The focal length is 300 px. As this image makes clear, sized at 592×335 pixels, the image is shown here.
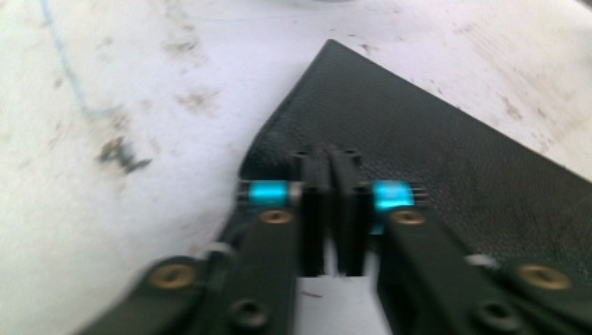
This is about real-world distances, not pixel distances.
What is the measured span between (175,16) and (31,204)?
0.398 ft

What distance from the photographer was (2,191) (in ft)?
0.318

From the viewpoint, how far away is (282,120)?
13.4 centimetres

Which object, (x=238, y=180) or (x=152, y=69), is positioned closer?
(x=238, y=180)

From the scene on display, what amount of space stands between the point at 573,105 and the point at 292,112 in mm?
262

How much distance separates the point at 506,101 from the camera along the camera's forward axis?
0.736ft

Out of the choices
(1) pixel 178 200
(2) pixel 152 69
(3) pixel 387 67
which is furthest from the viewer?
(3) pixel 387 67

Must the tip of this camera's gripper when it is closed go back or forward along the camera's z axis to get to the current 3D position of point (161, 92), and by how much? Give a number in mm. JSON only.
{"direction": "forward", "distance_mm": 25}

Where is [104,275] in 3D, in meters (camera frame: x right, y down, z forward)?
(-0.059, 0.033, 0.093)

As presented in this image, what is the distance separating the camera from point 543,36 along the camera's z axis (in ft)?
1.062

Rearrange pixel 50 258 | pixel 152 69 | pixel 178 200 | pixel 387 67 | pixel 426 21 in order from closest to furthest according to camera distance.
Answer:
pixel 50 258 < pixel 178 200 < pixel 152 69 < pixel 387 67 < pixel 426 21

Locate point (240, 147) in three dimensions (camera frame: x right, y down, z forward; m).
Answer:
(-0.024, -0.009, 0.131)

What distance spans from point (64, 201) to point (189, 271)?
2.80 inches

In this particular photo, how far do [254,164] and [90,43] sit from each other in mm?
103

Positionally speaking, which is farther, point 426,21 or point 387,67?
point 426,21

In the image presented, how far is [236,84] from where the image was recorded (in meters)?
0.153

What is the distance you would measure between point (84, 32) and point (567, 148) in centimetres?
30.5

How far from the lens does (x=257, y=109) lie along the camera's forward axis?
0.148m

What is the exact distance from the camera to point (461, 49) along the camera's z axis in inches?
9.82

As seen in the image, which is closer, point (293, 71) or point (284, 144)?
point (284, 144)

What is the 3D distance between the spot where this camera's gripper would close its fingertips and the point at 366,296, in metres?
0.050

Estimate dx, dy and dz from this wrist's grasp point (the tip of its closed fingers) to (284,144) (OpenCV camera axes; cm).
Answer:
(-1.5, -1.1, 1.2)

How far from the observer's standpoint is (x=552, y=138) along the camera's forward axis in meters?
0.215

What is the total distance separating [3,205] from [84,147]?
0.097ft

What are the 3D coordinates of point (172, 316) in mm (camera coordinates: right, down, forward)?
(-20, 24, 49)

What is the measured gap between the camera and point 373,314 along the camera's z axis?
11.3 cm

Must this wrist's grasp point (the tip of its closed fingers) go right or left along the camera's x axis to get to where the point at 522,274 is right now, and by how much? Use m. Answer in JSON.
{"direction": "right", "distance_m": 0.033}
